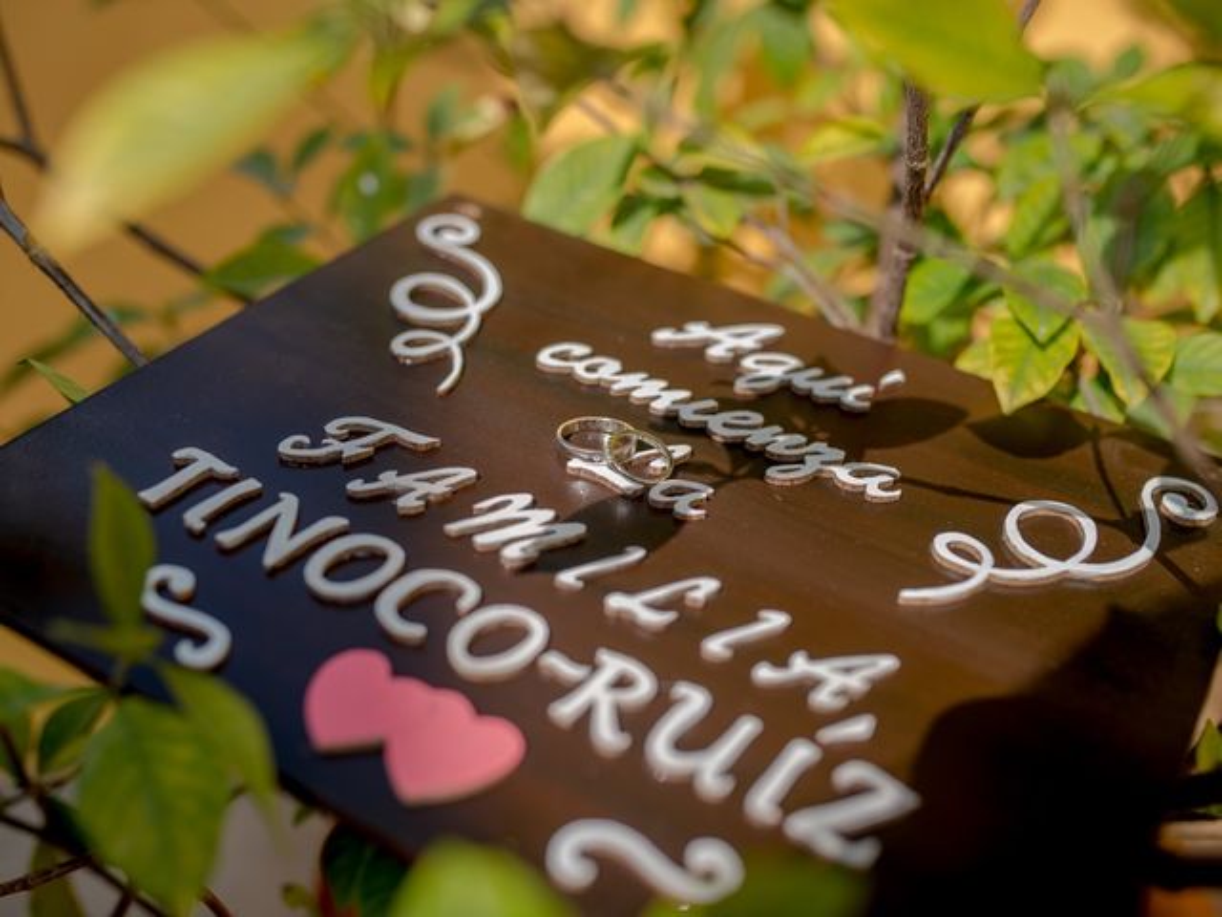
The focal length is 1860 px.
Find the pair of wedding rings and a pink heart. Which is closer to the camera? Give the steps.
Pair of wedding rings: at (617, 447), depth ≈ 50.9 cm
Pink heart: at (409, 728), depth ≈ 42.8 cm
Comparison: 42.8 < 50.9
Closer: pink heart
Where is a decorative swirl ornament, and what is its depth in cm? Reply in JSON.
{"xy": [1074, 566], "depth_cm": 48.4}
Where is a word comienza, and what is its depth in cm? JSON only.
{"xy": [722, 425], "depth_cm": 52.7}
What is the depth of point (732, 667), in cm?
44.8
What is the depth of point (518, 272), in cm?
59.9
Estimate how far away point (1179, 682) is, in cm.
45.5
